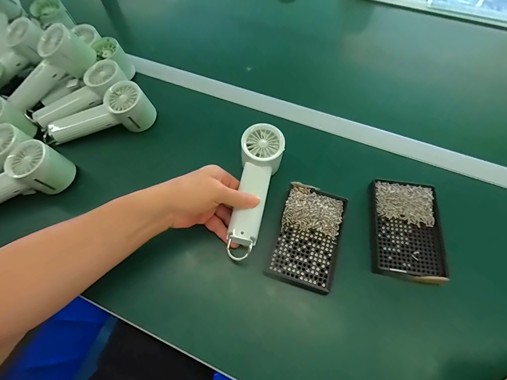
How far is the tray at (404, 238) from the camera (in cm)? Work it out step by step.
Edge pixels: (408, 182), (408, 280)
True size ≈ 13.7 cm
Size in pixels = 280 - 182 = 98 px
Focal length ≈ 270 px
Depth = focal length × true size / size in pixels = 270 × 13.7 / 98 = 37.7 cm
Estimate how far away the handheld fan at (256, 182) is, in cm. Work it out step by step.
Edge pixels: (265, 123), (245, 258)
True size ≈ 20.0 cm
Size in pixels = √((265 - 245)² + (258 - 123)²) = 136 px
Depth = focal length × true size / size in pixels = 270 × 20.0 / 136 = 39.7 cm
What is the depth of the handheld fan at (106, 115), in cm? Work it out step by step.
Edge pixels: (46, 130), (157, 113)
True size ≈ 19.1 cm
Size in pixels = √((157 - 46)² + (130 - 113)²) = 112 px
Depth = focal length × true size / size in pixels = 270 × 19.1 / 112 = 46.0 cm
